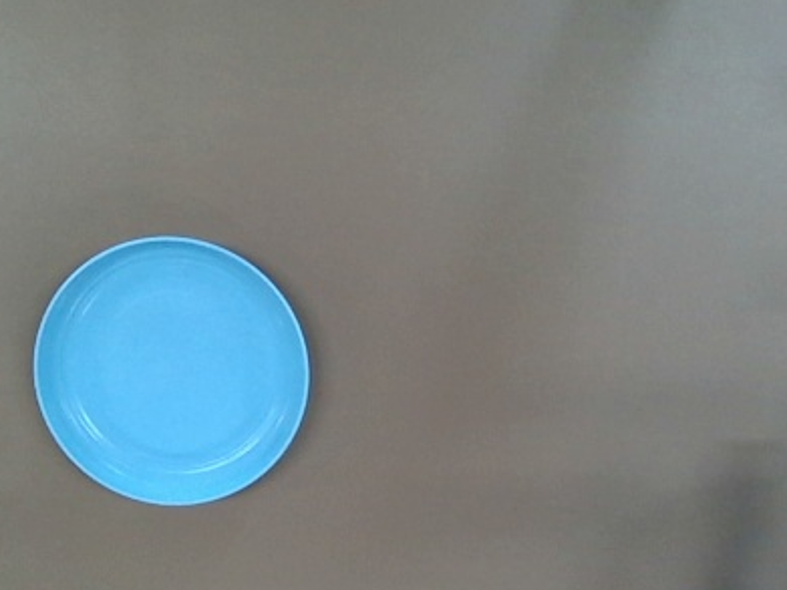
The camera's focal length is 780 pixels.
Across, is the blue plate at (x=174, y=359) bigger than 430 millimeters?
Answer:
No
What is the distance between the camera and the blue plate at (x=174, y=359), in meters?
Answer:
The depth of the blue plate at (x=174, y=359) is 0.585 meters.
